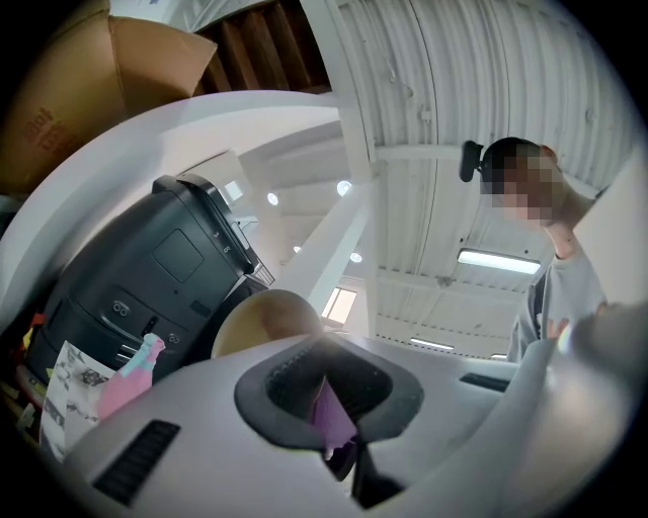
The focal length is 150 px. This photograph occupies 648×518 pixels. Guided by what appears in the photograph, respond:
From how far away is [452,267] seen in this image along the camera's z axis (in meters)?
1.91

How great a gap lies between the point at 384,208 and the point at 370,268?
967 millimetres

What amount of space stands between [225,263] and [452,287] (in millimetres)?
2922

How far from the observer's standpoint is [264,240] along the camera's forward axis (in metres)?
6.39

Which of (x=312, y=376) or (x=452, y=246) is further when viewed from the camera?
(x=452, y=246)

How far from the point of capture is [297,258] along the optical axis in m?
0.87

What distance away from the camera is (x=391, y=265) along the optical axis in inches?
98.35

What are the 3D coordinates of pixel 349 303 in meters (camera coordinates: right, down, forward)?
(1.139, 1.807, 6.123)

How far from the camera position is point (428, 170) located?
4.196ft

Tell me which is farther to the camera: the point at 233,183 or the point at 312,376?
the point at 233,183

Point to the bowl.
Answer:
(265, 323)

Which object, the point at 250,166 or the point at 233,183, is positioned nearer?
the point at 233,183

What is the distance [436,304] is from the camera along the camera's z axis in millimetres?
2521

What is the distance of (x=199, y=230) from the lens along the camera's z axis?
44.6 cm

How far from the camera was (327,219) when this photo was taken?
3.654ft

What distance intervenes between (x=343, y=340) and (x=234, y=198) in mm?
1775

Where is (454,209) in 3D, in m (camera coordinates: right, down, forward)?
(1.521, -0.570, 1.404)

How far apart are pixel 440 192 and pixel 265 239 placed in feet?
20.51
